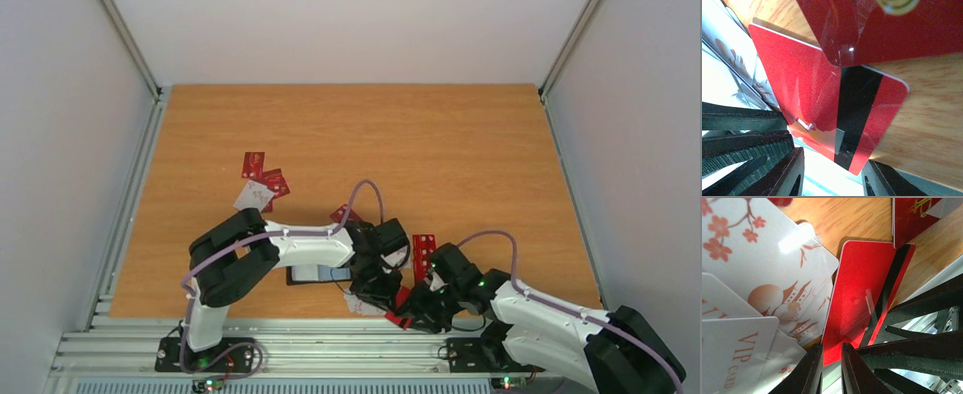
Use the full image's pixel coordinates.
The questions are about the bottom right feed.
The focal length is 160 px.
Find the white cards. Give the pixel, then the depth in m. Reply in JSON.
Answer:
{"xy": [763, 259], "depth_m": 0.051}

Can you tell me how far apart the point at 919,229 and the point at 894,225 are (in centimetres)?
2.1

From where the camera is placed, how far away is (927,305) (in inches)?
4.12

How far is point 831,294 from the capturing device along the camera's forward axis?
76mm

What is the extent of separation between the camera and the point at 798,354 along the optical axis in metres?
0.09

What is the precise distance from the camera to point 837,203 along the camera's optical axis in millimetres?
55

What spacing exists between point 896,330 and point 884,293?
1.65 inches

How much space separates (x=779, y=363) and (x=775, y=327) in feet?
0.08

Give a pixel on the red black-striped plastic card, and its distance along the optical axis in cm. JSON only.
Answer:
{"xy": [857, 292], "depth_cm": 8.5}

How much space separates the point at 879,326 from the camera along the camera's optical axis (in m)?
0.12

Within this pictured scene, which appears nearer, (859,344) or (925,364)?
(925,364)

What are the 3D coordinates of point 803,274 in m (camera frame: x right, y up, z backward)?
(-0.010, 0.008, -0.062)

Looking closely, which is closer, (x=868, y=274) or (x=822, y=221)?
(x=822, y=221)

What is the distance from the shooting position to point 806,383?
5.4 cm

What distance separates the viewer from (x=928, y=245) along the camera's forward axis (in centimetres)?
9.9

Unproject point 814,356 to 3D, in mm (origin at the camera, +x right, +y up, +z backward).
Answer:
(-8, -29, -75)

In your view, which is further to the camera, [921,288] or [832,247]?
[921,288]

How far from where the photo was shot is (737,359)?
0.06 meters
